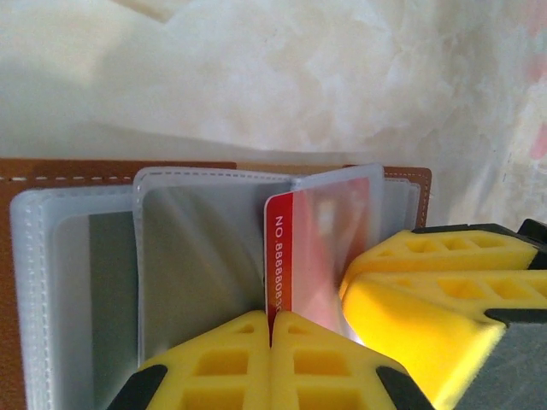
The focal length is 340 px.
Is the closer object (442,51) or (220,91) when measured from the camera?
(220,91)

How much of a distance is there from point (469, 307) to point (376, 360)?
0.036 m

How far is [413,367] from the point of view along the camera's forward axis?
0.297ft

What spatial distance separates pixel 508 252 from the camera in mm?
110

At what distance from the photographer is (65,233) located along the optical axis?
0.063 meters

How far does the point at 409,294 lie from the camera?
92 millimetres

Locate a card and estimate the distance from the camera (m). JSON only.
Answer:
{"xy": [320, 248], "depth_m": 0.106}

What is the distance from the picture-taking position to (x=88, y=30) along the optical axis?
6.3cm

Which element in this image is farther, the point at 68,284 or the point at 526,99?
the point at 526,99

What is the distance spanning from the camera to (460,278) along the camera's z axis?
9.7 centimetres

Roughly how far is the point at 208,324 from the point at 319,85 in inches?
3.02

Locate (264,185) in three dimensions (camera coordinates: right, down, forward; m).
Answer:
(-0.001, -0.006, 0.092)

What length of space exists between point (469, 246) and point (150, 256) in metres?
0.106

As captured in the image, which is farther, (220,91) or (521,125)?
(521,125)

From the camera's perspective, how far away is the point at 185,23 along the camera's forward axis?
0.075 meters

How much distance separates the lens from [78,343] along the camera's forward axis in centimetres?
6.7

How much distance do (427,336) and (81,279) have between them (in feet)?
0.273

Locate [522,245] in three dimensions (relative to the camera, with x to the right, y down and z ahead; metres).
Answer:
(0.088, 0.013, 0.114)
